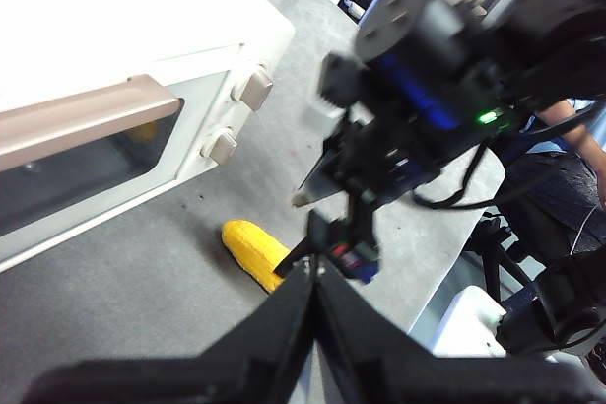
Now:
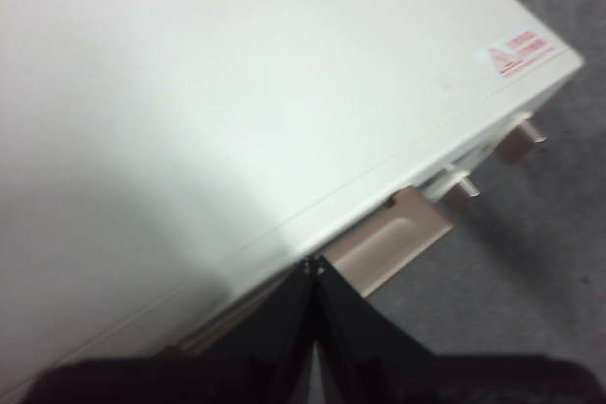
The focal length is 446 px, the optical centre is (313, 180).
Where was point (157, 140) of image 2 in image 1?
out of view
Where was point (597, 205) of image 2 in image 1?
hidden
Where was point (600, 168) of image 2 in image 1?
hidden
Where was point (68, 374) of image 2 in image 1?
on the gripper
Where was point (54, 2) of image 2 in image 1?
out of view
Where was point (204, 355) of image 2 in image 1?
on the gripper
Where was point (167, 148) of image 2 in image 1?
out of view
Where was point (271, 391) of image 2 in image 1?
on the gripper
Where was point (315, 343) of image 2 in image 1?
on the gripper
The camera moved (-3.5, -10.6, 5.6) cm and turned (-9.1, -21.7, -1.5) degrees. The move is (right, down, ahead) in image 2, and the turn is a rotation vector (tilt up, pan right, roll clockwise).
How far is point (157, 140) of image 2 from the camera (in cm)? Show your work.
Same point in image 1: out of view, so can't triangulate
Depth by eye ≈ 17.2 cm
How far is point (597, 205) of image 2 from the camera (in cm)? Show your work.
Same point in image 1: hidden, so can't triangulate
Depth by eye ≈ 47.1 cm
